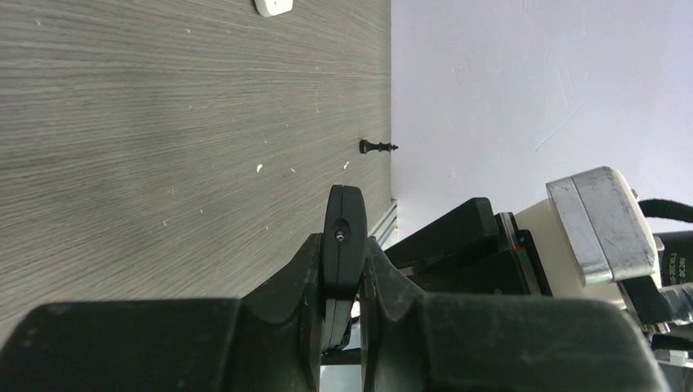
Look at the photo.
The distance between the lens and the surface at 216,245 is 292 mm.
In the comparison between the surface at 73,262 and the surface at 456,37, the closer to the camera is the surface at 73,262.
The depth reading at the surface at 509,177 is 772 mm.
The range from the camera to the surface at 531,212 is 186 mm.
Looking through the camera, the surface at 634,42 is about 634 mm away.
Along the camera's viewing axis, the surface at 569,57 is 672 mm out.
